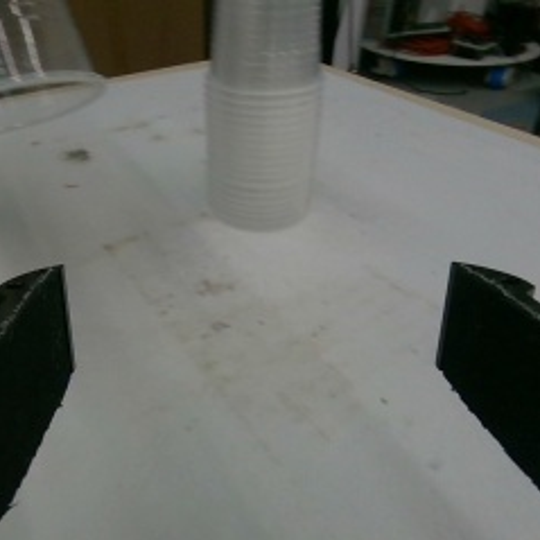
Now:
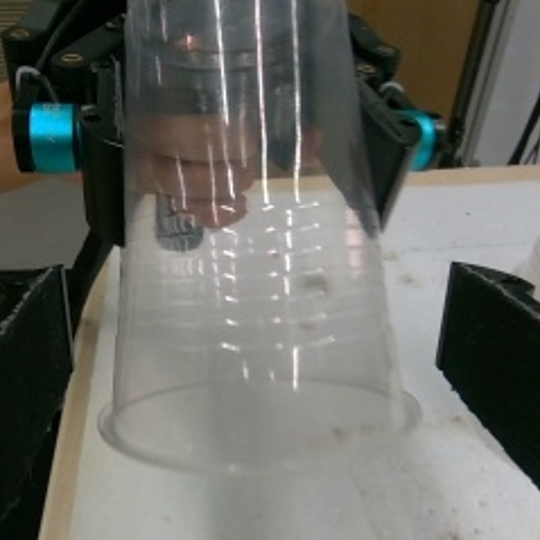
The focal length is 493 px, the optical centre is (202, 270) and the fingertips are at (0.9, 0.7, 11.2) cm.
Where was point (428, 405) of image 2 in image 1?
[180, 211]
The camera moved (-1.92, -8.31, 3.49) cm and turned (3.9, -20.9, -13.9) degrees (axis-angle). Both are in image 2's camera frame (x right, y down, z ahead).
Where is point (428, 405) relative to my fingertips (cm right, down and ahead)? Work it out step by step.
In image 1: (180, 211)
Lens distortion: small
With the camera's turn undone = (180, 211) rotated by (-3.9, 20.9, 13.9) degrees = (375, 261)
Disparity in y = 261 - 405 = -144 px
Pixels from centre = 261 - 270 = -9 px
Depth = (focal length * move down - pixels from centre * move ahead) / disparity = (493 * (-8.31) - (-9) * 3.49) / (-144) = (-4096.83 - (-31.41)) / (-144) = -4065.42 / (-144) = 28.2 cm
Right of the camera = (x - centre x) * depth / focal length = (428 - 202) * 28.2 / 493 = 12.9 cm
Down from the camera = (y - centre y) * depth / focal length = (405 - 270) * 28.2 / 493 = 7.7 cm
From the fingertips = (right, down, depth) - fingertips = (12.9, 7.7, 28.2) - (0.9, 0.7, 11.2) = (12.0, 7.0, 17.0) cm
Between the fingers? no
